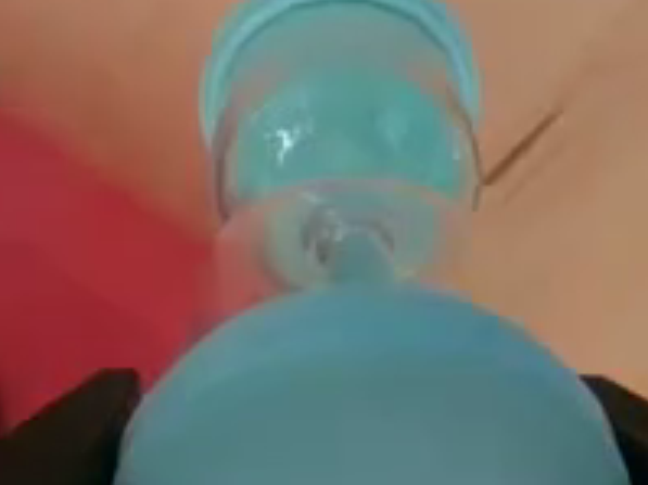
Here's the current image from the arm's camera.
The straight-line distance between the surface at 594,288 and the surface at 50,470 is 0.22 metres.
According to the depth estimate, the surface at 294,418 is 0.08 metres from the camera.
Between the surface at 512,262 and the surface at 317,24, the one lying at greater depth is the surface at 512,262.
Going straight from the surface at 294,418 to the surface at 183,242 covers 0.20 metres.
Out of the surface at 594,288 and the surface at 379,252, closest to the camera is the surface at 379,252.
